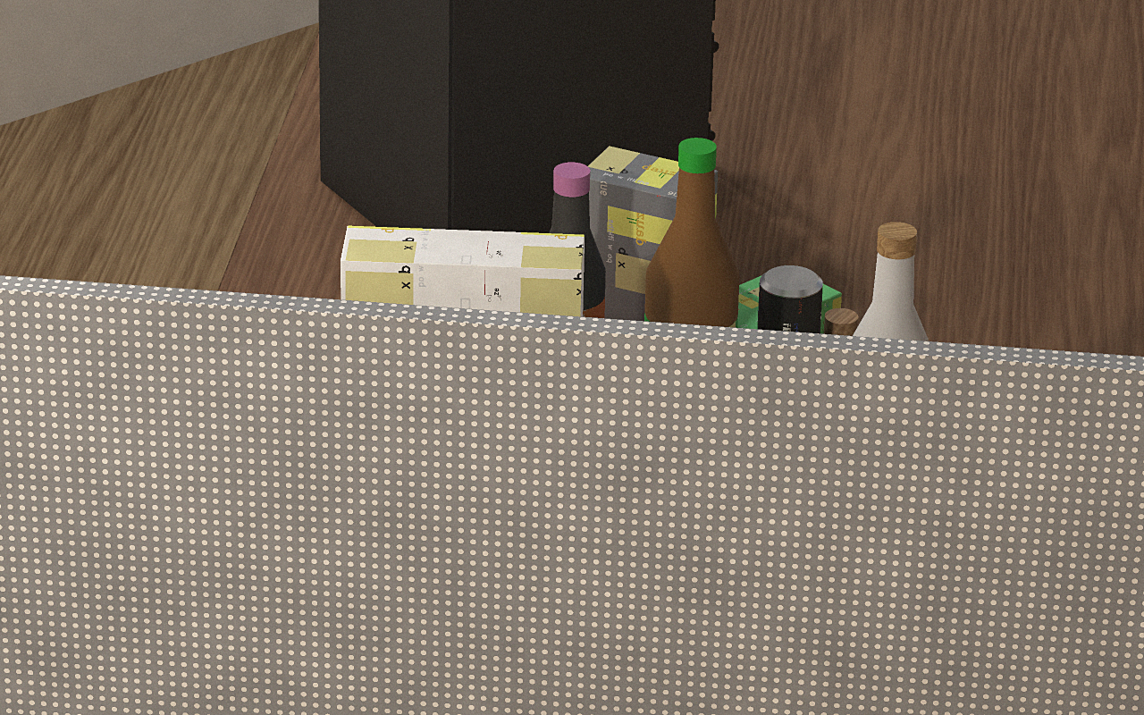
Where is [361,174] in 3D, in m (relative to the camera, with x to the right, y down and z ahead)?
(-0.193, -0.168, 3.949)

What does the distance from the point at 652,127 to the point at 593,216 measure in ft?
0.797

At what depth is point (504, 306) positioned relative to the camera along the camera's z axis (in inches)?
129.79

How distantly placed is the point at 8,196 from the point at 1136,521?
306.7 cm

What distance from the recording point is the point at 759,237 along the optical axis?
394.6 cm

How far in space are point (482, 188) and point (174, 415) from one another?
89.9 cm

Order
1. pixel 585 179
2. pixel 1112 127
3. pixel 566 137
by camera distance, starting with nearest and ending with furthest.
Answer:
pixel 585 179 < pixel 566 137 < pixel 1112 127

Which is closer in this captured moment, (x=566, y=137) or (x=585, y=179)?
(x=585, y=179)

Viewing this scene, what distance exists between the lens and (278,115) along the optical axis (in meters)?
5.979

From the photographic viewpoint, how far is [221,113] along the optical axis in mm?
5983

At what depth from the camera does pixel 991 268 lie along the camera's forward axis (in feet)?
12.798

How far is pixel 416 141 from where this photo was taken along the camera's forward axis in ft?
12.590

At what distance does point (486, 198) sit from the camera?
3828 millimetres

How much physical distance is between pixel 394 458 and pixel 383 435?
19 millimetres

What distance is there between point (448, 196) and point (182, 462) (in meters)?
0.870

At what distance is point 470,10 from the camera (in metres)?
3.728

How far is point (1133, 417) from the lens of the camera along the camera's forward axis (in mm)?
2881

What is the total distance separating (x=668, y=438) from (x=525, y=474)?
0.344 feet

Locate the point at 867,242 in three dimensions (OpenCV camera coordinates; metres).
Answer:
(0.271, -0.105, 3.940)

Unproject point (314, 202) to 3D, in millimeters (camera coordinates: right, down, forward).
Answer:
(-239, -144, 3989)

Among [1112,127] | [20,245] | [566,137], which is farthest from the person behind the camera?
[20,245]
